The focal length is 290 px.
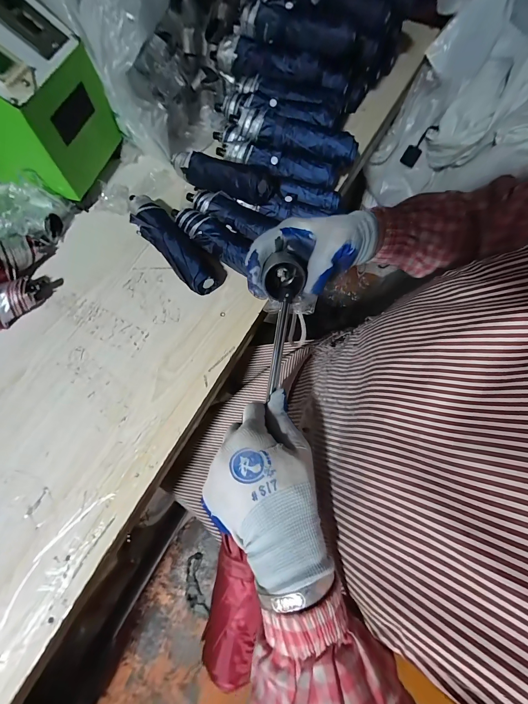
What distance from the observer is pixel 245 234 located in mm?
475

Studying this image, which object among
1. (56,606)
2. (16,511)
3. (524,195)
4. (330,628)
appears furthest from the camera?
(16,511)

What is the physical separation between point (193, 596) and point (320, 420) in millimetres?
1030

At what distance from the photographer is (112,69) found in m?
0.402

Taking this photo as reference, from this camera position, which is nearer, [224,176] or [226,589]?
[226,589]

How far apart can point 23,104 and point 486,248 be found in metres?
0.590

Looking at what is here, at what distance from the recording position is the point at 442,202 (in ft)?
1.072

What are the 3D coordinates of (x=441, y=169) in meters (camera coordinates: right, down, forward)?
(0.465, -0.478, 0.755)

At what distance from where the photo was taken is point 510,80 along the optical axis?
605 millimetres

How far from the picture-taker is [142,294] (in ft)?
1.530

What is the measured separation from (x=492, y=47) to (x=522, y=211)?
78.2 centimetres

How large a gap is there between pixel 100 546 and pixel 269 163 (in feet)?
2.062

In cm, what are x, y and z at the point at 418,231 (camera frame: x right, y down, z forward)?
(17.4, -13.7, 32.5)

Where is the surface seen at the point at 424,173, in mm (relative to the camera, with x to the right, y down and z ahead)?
(429, -477, 767)

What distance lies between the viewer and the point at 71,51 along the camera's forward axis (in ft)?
1.311

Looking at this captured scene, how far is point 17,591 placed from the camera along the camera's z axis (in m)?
0.331

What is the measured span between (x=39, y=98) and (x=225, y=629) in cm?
64.4

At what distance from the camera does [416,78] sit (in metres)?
0.695

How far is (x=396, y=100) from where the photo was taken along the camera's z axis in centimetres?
69.0

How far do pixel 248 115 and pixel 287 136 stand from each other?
0.073 m

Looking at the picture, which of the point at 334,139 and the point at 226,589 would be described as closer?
the point at 226,589

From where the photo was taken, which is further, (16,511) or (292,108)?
(292,108)

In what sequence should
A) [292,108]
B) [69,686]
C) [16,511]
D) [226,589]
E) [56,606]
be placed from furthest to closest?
[69,686] > [292,108] > [16,511] > [56,606] > [226,589]
